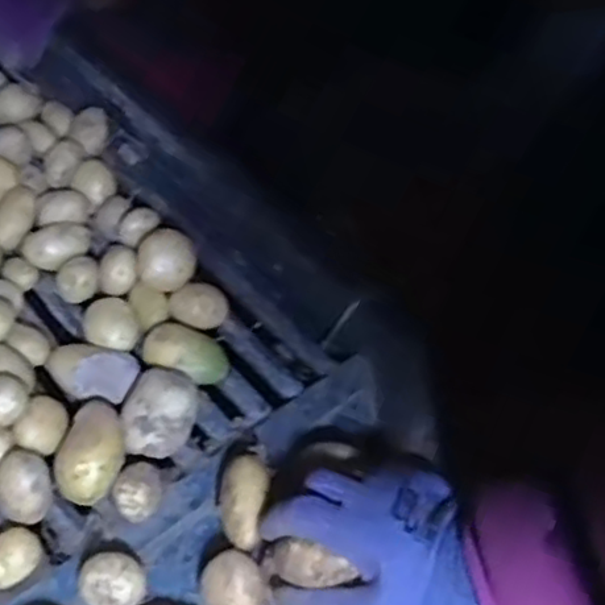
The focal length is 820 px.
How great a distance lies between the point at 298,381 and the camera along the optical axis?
61.1cm

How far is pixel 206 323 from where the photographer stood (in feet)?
2.002

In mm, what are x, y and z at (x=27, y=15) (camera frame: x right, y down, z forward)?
(-231, -241, 652)

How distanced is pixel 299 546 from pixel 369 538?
0.137 feet

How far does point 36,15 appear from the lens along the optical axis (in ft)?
2.139

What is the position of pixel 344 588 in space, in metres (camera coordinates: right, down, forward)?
(0.022, 0.158, 0.464)

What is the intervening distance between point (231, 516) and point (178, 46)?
0.627 m

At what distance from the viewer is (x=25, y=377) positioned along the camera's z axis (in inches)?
21.48

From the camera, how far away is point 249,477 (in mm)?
511

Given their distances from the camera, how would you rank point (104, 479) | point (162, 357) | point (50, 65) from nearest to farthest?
point (104, 479) < point (162, 357) < point (50, 65)

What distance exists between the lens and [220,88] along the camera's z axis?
0.995 m

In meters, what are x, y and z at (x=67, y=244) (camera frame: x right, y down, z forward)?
(-0.185, -0.046, 0.624)

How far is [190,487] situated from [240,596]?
0.302 ft

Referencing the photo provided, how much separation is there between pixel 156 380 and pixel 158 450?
47 millimetres

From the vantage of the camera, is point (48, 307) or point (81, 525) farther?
point (48, 307)

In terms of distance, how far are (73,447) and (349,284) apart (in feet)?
2.341

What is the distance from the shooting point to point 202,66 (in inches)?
38.12

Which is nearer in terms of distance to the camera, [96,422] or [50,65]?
[96,422]

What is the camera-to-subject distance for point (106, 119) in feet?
2.395

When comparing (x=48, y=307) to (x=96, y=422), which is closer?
(x=96, y=422)

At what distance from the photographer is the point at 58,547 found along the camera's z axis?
0.527 m

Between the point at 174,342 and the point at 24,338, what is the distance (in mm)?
114

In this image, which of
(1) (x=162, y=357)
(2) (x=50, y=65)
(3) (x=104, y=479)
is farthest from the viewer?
(2) (x=50, y=65)
